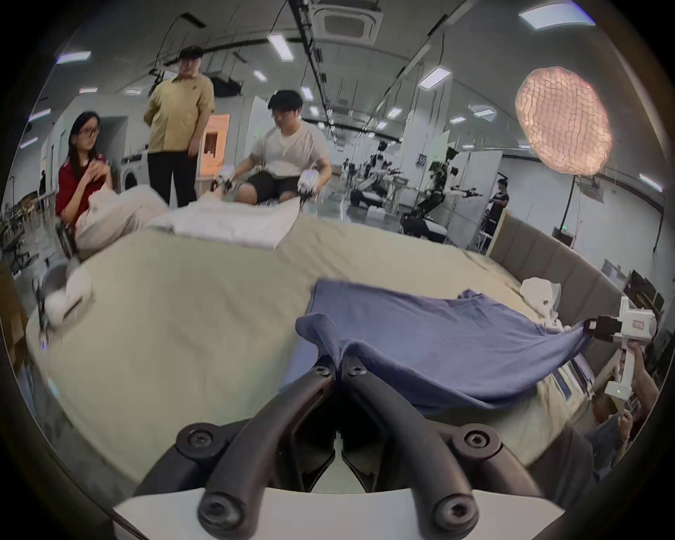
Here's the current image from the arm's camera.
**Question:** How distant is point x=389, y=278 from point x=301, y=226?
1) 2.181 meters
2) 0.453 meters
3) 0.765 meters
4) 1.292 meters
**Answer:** 2

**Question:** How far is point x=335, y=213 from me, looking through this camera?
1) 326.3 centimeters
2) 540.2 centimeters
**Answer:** 1

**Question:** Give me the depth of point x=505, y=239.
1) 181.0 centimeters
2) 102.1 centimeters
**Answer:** 2

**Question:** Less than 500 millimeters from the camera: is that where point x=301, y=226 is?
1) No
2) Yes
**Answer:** 1

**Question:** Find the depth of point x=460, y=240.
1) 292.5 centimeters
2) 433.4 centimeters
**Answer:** 1

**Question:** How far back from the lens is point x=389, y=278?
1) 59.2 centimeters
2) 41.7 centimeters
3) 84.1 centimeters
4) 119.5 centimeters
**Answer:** 1

